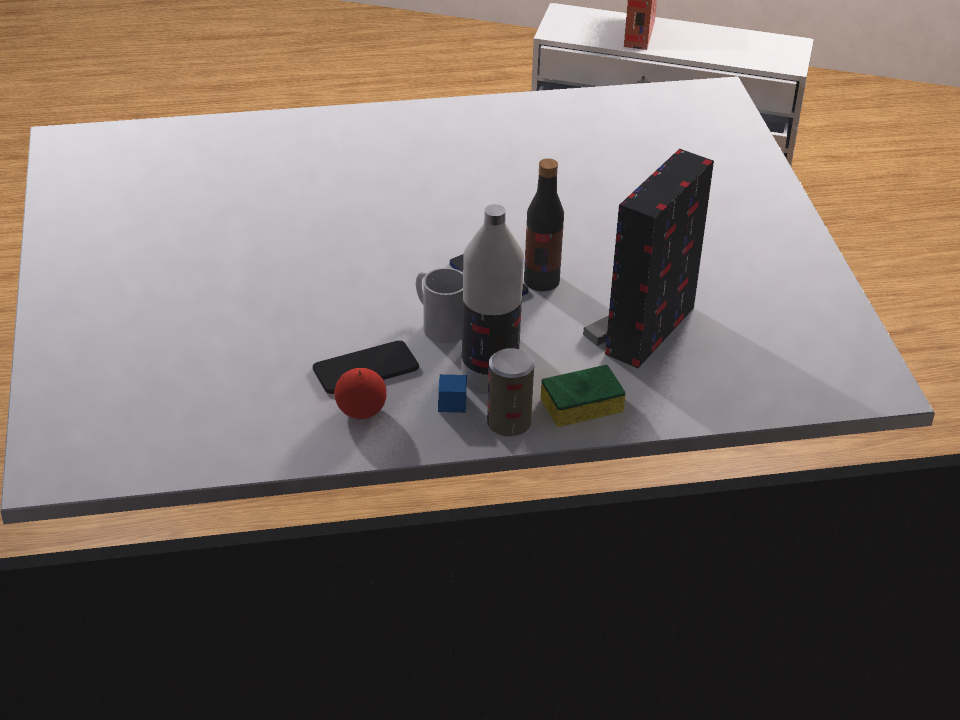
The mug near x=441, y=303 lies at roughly 2.47 m from the camera.
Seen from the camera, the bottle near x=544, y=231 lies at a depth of 2.55 m.
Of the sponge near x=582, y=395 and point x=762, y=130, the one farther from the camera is point x=762, y=130.
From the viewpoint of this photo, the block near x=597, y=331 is 2.53 m away.
